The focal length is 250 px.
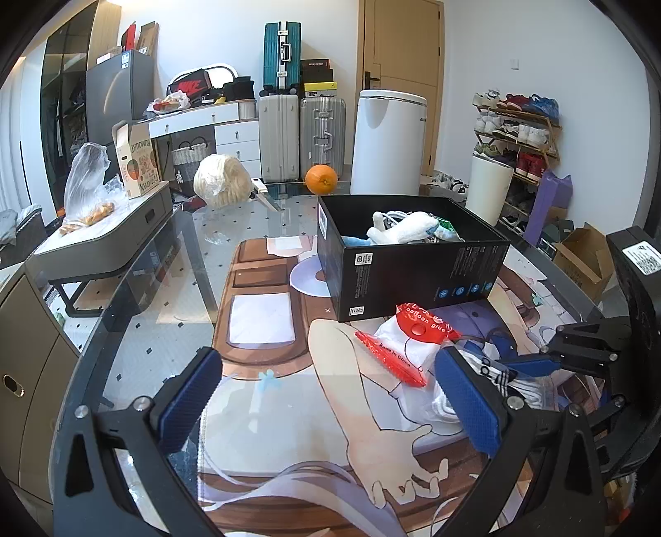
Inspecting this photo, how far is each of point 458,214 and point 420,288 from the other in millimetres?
134

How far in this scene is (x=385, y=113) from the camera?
369 millimetres

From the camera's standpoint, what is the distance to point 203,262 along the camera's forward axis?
0.294 metres

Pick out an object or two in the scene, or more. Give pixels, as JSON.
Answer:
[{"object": "white wall", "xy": [488, 50]}]

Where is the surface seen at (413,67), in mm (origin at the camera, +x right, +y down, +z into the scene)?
(830, -2054, 1784)

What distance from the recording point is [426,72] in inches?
71.67

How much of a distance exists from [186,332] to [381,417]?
178 mm

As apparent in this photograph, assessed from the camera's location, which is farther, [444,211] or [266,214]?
[266,214]

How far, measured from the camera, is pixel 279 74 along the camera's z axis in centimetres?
139.7

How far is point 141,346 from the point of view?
0.599 ft

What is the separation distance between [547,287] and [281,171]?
1910 mm

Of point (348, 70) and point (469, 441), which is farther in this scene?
point (348, 70)

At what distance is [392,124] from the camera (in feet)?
1.241

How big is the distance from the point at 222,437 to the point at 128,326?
0.545 feet

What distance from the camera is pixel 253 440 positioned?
129 mm

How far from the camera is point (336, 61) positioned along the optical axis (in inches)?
66.63

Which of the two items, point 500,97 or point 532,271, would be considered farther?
point 500,97

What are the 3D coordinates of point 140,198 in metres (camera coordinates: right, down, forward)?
(-0.793, -0.322, 0.815)
